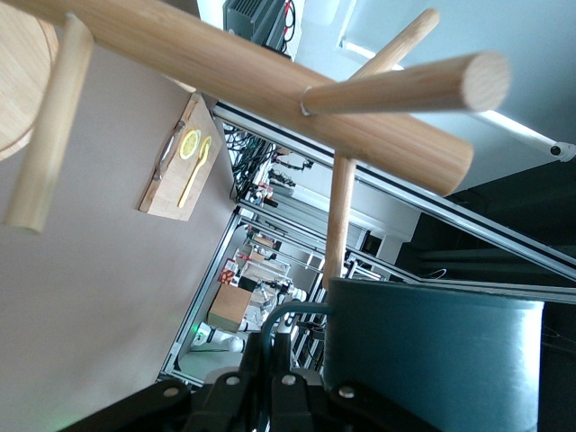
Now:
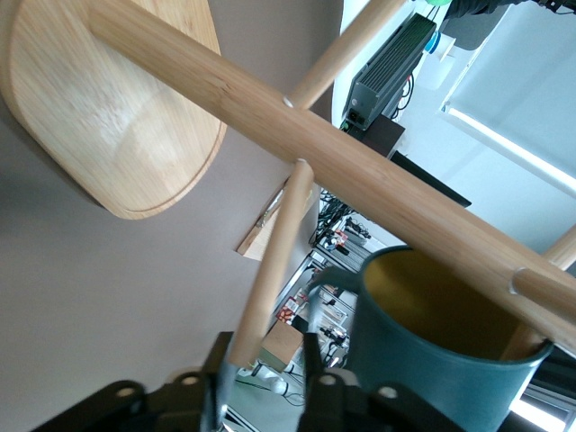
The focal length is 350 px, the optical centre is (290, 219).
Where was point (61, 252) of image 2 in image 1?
out of view
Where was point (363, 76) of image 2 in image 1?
[233, 1]
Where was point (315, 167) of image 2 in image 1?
[89, 23]
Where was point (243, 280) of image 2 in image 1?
[161, 242]
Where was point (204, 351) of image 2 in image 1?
[141, 324]
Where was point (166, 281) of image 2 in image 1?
[55, 248]
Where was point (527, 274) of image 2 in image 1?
[313, 90]
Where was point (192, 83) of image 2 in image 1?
out of view
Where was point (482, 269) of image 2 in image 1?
[275, 96]
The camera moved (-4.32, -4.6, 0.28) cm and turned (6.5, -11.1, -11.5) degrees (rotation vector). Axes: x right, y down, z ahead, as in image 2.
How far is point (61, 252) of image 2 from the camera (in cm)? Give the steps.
Match in image 1: out of view, so can't triangulate
Depth by eye ≈ 25.7 cm
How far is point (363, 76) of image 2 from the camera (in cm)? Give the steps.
Match in image 1: (233, 1)
Lens distortion: small
With the camera's turn undone = (233, 1) rotated by (-6.5, 11.1, 11.5) degrees = (340, 53)
Parallax in x = 340 − 363 = -23 px
Pixels from centre = 340 − 290 = 50 px
Depth = (focal length × move right − pixels from centre × move ahead) / parallax = (350 × (-4.32) − 50 × 0.28) / (-23) = (-1512 − 14) / (-23) = -1526 / (-23) = 66.3 cm
